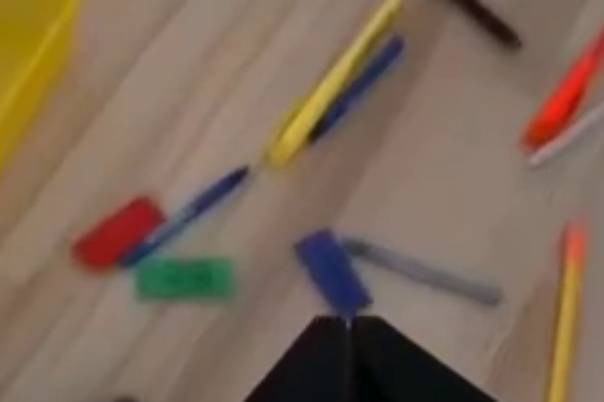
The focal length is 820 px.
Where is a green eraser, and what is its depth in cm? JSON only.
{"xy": [170, 279], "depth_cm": 41.9}
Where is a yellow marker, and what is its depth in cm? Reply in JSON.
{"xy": [289, 140], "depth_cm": 44.8}
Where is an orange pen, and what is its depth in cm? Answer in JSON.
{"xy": [554, 115], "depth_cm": 47.4}
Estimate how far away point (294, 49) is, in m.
0.483
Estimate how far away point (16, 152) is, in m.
0.443
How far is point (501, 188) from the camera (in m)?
0.462
